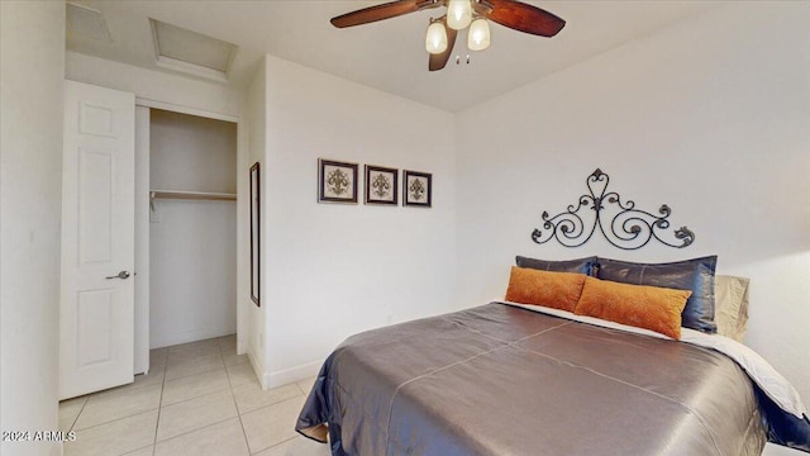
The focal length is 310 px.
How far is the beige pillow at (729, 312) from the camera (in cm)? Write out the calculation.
Edges: (732, 275), (731, 338)
Real size ~ 36.3 cm
Size in pixels = sqrt((732 - 731)**2 + (338 - 275)**2) = 63 px
Distance from the camera = focal length * real size / size in pixels = 310 * 36.3 / 63 = 178.6 cm
